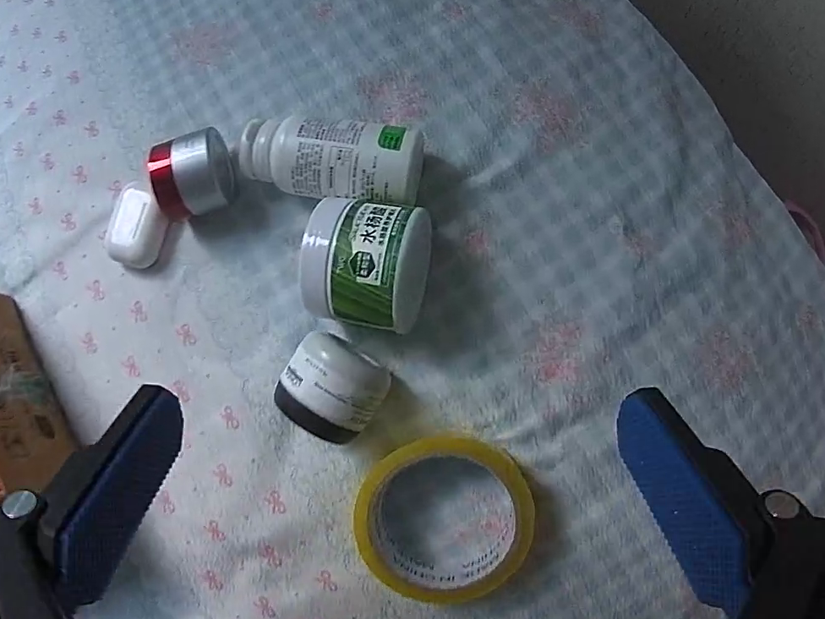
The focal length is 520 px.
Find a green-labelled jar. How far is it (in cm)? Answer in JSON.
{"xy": [367, 263], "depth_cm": 25.3}
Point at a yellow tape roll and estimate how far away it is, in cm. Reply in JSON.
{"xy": [445, 517], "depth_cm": 27.4}
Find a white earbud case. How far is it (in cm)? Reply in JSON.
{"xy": [136, 227], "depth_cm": 31.5}
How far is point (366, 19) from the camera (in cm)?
35.2
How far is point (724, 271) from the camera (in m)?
0.296
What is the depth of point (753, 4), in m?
0.352
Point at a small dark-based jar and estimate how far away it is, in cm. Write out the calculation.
Pixel: (332, 386)
Edge pixels: (289, 362), (374, 418)
Apparent size = sqrt((374 - 289)**2 + (418 - 362)**2) = 102 px
Actual size ~ 5.4 cm
Depth = focal length * actual size / apparent size = 520 * 5.4 / 102 = 27.5 cm
